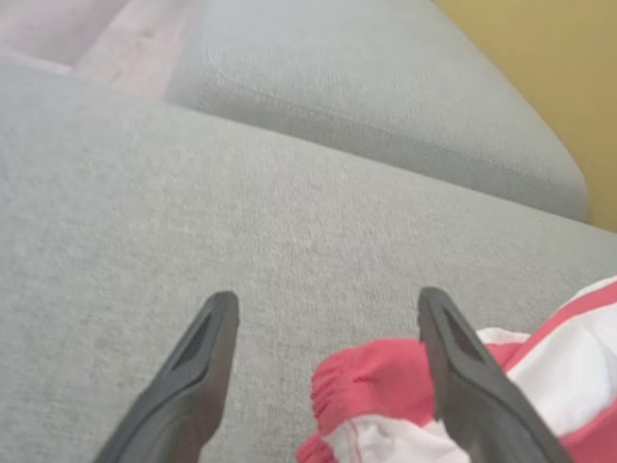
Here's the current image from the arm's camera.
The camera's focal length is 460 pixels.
(1) Does the point at (464,172) appear deeper in the image than the point at (56,317)?
Solution: Yes
(2) Calculate the distance from the point at (220,111) to the point at (383,363).
Solution: 43.0 cm
(3) distance from camera to the point at (239,81)?
Solution: 49.9 cm
(4) Looking at this photo, would you say the point at (176,44) is nearer to the camera than the point at (383,363)?
Solution: No
(5) Can you tell how far the point at (220,111) is from the camera?
Solution: 49.9 cm
(6) How far off is the point at (365,62) from whoever took this picture?
Solution: 58.2 cm
